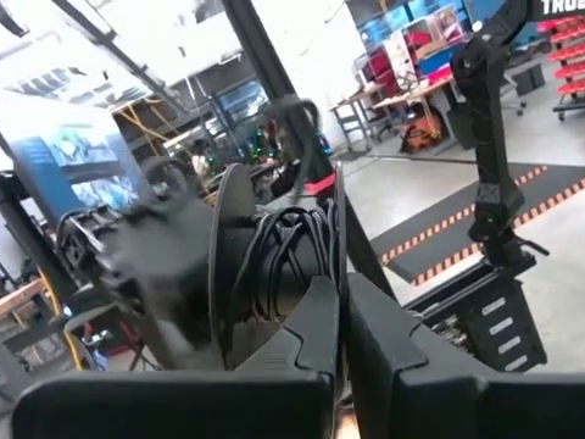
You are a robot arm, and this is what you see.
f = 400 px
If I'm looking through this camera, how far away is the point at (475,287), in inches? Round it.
roughly 27 inches
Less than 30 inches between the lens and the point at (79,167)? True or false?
false
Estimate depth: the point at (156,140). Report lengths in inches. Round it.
roughly 191 inches
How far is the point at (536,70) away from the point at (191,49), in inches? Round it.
roughly 155 inches
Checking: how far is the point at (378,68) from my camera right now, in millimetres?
roughly 5293 millimetres
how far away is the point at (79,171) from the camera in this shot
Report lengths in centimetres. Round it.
roughly 105 centimetres
